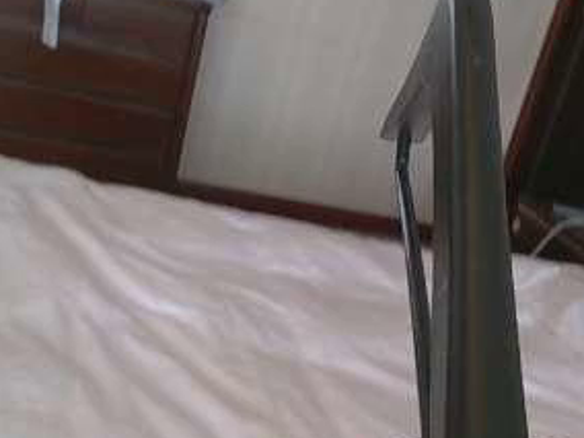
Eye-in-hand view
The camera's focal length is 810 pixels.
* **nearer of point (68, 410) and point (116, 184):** point (68, 410)
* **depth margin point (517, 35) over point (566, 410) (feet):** 8.4
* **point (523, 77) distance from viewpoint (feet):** 12.5
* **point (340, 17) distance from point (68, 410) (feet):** 9.5
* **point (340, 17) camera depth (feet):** 11.6
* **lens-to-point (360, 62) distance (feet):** 11.9
